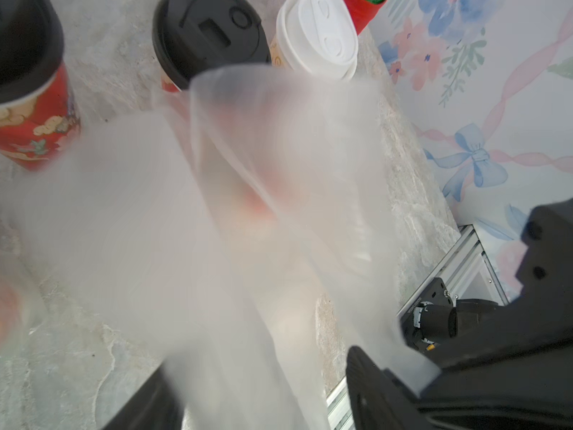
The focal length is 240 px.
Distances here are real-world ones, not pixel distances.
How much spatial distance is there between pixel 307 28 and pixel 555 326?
238 mm

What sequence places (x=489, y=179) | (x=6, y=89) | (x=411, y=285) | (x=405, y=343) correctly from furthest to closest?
(x=489, y=179)
(x=411, y=285)
(x=405, y=343)
(x=6, y=89)

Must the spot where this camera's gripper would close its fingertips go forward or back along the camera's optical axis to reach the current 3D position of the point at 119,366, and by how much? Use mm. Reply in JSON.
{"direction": "forward", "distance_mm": 148}

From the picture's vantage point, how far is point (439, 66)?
0.564 metres

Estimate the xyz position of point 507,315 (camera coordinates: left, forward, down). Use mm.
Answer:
(-75, 86, 32)

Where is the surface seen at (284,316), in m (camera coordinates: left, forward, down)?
(0.005, 0.342, 0.136)

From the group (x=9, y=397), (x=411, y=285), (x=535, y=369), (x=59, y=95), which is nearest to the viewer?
(x=535, y=369)

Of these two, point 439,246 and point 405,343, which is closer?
point 405,343

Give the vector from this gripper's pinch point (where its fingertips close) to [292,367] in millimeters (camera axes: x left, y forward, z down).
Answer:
(-14, 241, 149)

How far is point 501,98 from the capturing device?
0.510m

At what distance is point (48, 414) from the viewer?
21.0cm

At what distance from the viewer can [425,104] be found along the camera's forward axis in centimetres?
61.3

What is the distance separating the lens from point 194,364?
278 millimetres

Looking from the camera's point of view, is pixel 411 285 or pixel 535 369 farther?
pixel 411 285

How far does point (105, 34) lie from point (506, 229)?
834 millimetres

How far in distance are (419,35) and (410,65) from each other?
0.056 meters

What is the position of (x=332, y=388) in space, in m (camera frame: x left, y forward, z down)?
(-0.067, 0.361, 0.243)

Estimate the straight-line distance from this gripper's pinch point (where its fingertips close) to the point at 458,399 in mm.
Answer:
62

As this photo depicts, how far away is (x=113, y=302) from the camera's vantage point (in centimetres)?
25.0

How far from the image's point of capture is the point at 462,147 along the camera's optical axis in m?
0.591

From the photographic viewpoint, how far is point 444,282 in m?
0.544

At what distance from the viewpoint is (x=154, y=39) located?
16.1 centimetres

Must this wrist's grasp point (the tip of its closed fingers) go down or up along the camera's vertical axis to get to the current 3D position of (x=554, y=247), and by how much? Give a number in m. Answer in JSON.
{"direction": "up", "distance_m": 0.040}

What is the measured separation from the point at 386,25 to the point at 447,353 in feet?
2.406

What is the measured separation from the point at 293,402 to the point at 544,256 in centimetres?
33.1

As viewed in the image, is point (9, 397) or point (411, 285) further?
point (411, 285)

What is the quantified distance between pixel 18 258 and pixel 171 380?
0.882 ft
